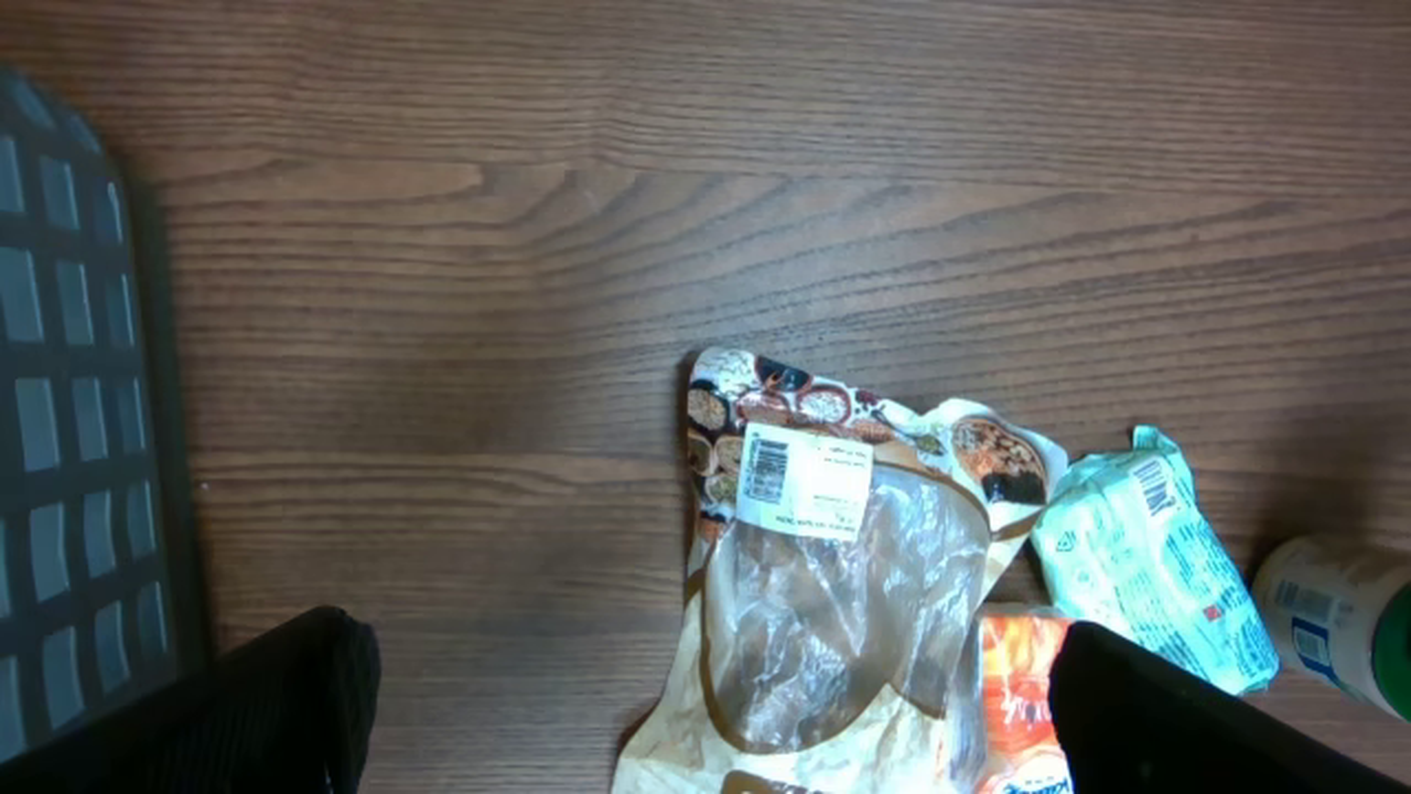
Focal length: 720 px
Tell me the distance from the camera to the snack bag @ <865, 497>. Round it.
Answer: About 0.27 m from the camera.
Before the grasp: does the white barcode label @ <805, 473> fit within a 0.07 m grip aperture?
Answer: yes
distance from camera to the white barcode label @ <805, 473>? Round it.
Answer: I'd estimate 0.27 m.
